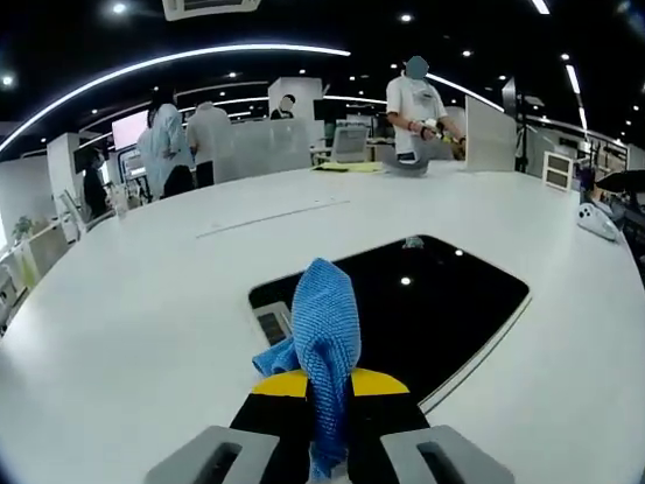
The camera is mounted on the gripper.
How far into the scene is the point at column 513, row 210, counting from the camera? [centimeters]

42.4 cm

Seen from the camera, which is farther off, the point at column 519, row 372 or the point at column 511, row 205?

the point at column 511, row 205

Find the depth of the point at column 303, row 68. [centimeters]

488.6 cm

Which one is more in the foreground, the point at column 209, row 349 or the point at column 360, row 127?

the point at column 209, row 349

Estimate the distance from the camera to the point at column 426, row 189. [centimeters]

58.2 cm

